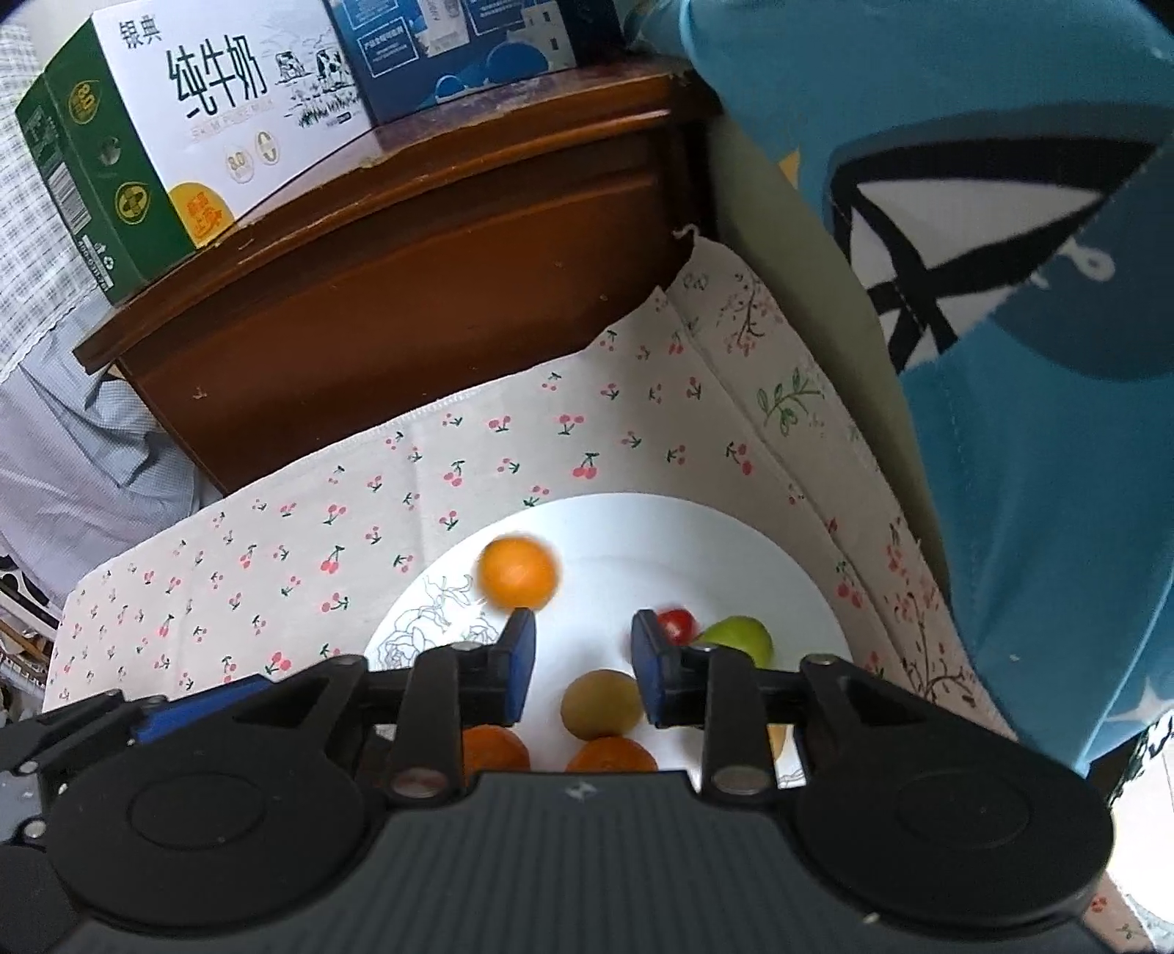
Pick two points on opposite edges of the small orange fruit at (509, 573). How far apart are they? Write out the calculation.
Actual size: about 3.5 cm
Edges: (476, 575), (557, 571)
Size in pixels = sqrt((557 - 476)^2 + (575 - 571)^2) = 81 px
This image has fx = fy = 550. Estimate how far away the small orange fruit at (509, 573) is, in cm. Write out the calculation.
Distance from the camera = focal length * actual size / size in pixels = 550 * 3.5 / 81 = 23.8 cm
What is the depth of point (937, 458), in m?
0.108
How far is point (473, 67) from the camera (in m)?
0.373
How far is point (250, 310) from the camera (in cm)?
30.6
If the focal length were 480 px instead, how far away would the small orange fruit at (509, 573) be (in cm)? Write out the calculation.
Distance from the camera = focal length * actual size / size in pixels = 480 * 3.5 / 81 = 20.7 cm
